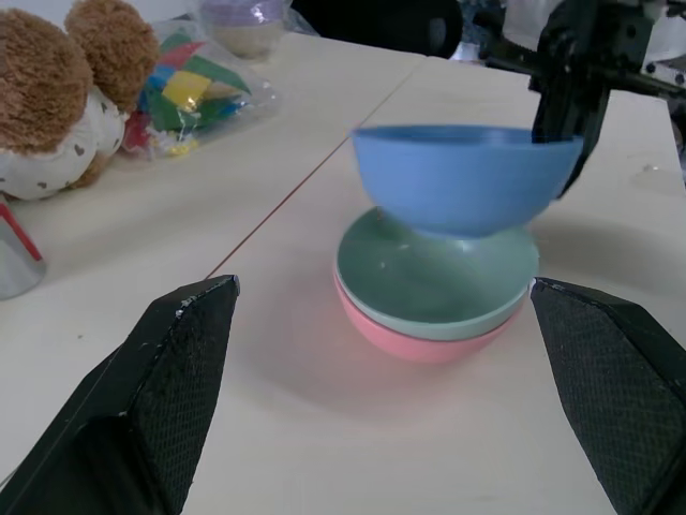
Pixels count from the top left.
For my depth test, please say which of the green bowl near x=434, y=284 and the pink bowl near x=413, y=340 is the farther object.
The green bowl
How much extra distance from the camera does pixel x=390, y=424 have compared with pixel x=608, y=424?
17.6 centimeters
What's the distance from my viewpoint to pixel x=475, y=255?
31.4 centimeters
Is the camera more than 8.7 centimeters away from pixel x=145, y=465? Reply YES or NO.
NO
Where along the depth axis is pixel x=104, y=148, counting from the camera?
41.1 centimeters
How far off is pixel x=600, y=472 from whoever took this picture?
7.4 centimeters
